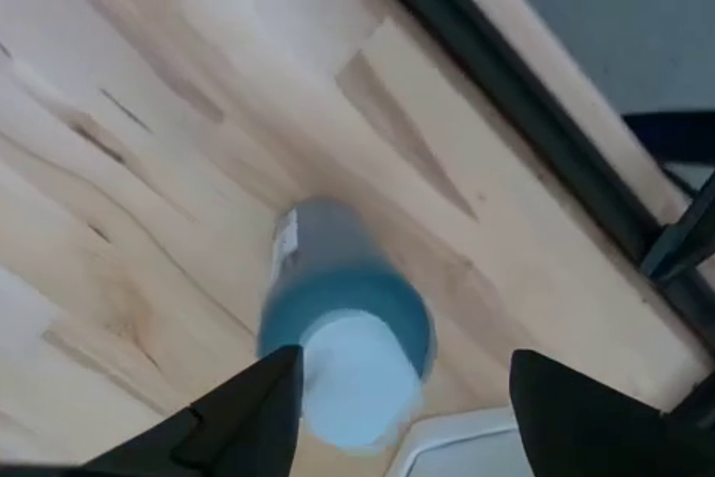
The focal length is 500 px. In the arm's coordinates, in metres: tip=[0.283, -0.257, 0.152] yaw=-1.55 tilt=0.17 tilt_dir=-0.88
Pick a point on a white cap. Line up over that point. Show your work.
White cap: pixel (362, 395)
Where the gripper would land: (398, 344)
Offset right in the picture ≈ -0.009 m
Offset up in the picture ≈ -0.012 m
Picture right, in the arm's axes = (cos(yaw), sin(yaw)) = (cos(-1.55), sin(-1.55)) = (0.021, -1.000)
Picture up, in the arm's axes = (-sin(yaw), cos(yaw)) = (1.000, 0.021)
Move = offset right × picture right + offset up × picture up = -0.009 × (0.021, -1.000) + (-0.012) × (1.000, 0.021) = (-0.012, 0.009) m
New position = tip + move = (0.283, -0.257) + (-0.012, 0.009) = (0.271, -0.248) m
Length of the move = √((-0.012)² + 0.009²) = 0.015 m
Lined up already (within 0.02 m)? 0.015 < 0.02, so yes
